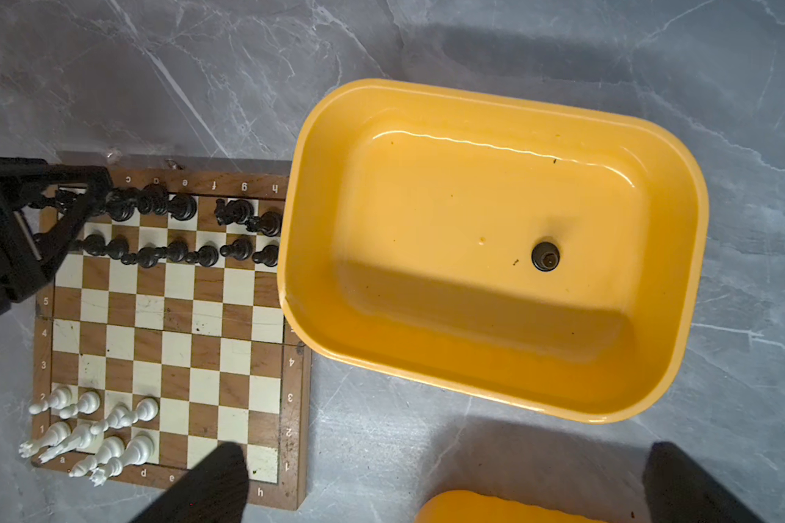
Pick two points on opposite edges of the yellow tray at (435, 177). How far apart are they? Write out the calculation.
Physical span ≈ 24.4 cm
Edge pixels: (286, 209), (697, 286)
Apparent span = √((697 - 286)² + (286 - 209)²) = 418 px
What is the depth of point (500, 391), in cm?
24.3
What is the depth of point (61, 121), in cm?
35.8
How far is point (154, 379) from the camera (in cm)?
33.0
